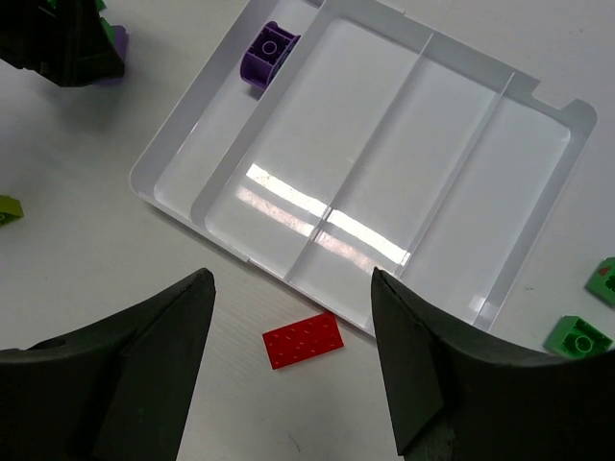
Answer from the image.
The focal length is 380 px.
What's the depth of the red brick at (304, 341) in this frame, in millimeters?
Approx. 319 mm.

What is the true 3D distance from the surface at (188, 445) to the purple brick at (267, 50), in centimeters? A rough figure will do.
Approx. 36 cm.

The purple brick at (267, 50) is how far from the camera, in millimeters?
Approx. 347 mm.

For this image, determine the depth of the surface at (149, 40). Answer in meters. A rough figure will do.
Approx. 0.40 m.

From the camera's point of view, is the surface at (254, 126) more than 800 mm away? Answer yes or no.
No.

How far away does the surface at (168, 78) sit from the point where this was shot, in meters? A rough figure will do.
Approx. 0.39 m.

